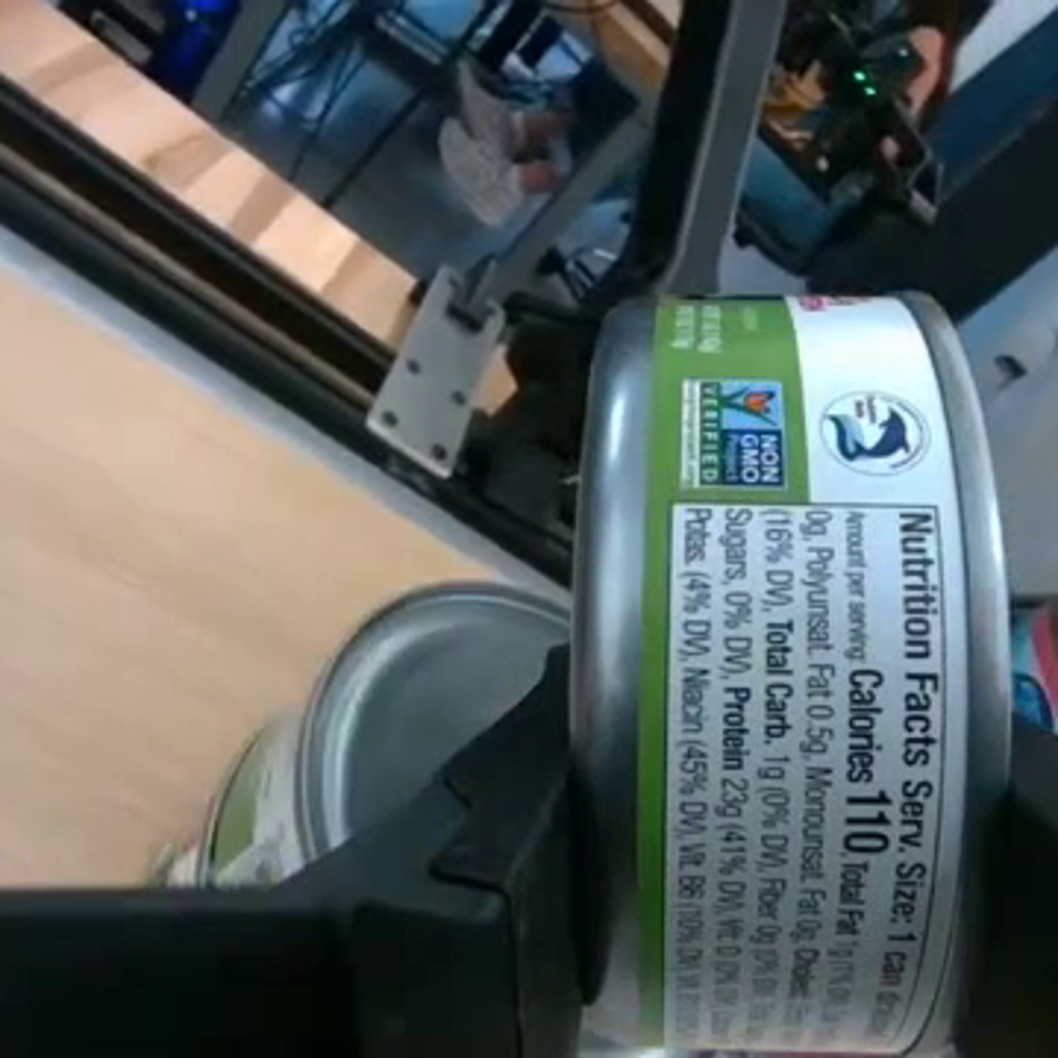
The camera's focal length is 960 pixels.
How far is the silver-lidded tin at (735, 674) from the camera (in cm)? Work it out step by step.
Physical size ≈ 3.3 cm
Edges: (574, 674), (1006, 674)
Size in pixels = 1006 - 574 = 432 px
Distance = focal length * physical size / size in pixels = 960 * 3.3 / 432 = 7.3 cm
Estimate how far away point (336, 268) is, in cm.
56.9
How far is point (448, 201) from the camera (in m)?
2.191
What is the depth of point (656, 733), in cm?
7.0
